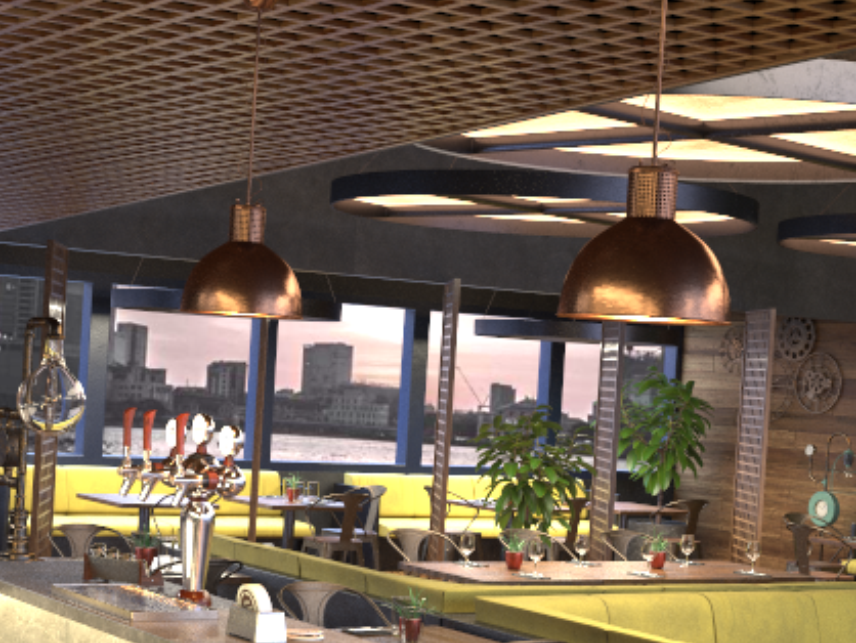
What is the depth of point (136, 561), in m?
4.208
